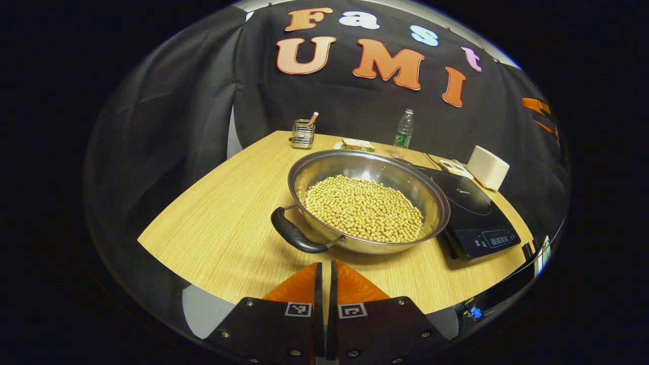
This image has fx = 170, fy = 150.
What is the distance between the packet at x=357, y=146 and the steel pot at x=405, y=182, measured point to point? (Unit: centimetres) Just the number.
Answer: 25.0
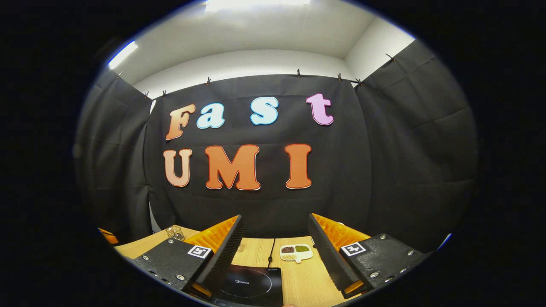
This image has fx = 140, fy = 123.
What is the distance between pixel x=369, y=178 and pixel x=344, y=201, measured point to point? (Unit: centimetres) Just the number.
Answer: 26.7
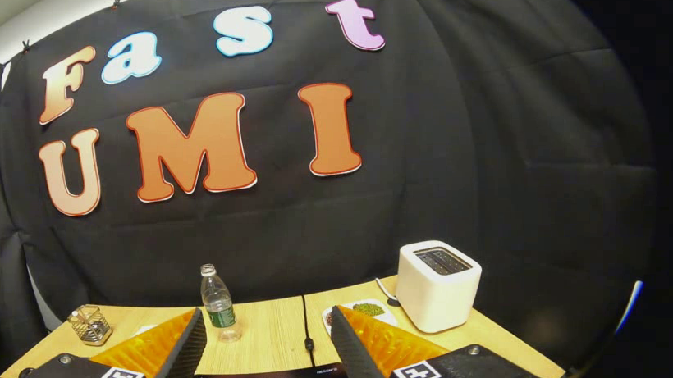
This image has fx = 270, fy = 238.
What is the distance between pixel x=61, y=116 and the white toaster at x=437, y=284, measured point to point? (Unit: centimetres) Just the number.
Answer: 114.5
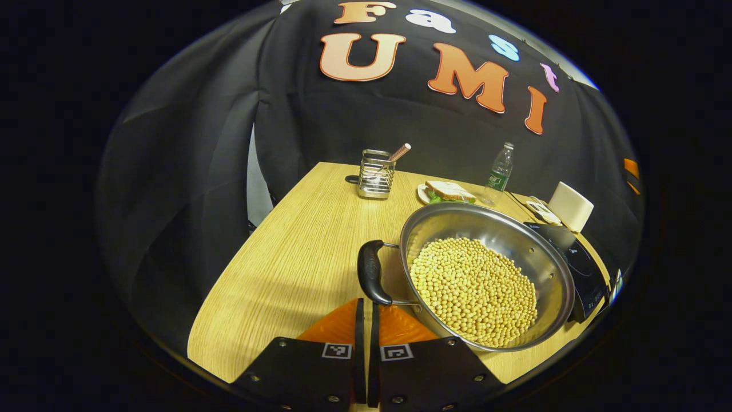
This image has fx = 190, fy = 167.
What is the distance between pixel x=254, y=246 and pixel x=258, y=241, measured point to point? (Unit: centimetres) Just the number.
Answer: 1.3
